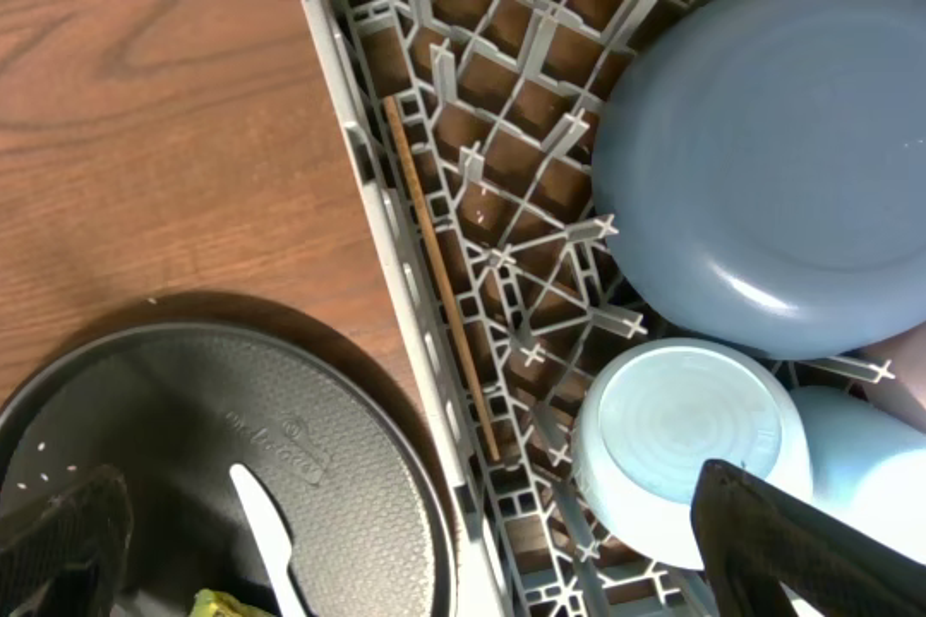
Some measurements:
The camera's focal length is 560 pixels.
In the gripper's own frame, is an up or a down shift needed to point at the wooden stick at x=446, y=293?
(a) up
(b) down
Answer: (b) down
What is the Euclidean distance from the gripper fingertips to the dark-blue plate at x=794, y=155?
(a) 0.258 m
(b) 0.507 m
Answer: (a) 0.258 m
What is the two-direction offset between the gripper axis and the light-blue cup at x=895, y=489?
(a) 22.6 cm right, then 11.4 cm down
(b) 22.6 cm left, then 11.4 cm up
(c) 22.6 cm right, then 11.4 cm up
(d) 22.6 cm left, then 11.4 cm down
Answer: (a) 22.6 cm right, then 11.4 cm down
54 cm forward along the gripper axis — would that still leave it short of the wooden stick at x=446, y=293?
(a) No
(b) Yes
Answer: (a) No
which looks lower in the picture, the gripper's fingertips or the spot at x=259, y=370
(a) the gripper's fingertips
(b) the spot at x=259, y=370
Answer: (a) the gripper's fingertips
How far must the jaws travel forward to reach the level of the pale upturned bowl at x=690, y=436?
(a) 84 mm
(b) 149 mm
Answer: (b) 149 mm
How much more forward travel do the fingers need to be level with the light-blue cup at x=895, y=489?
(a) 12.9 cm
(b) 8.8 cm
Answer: (a) 12.9 cm
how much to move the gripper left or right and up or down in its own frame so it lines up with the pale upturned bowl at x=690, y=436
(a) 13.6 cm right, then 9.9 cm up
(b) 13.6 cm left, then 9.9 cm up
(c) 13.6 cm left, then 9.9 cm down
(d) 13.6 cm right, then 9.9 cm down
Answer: (d) 13.6 cm right, then 9.9 cm down
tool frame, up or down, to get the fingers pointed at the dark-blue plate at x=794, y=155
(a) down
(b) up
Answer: (b) up
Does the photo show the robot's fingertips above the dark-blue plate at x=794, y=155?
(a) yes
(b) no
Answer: (b) no
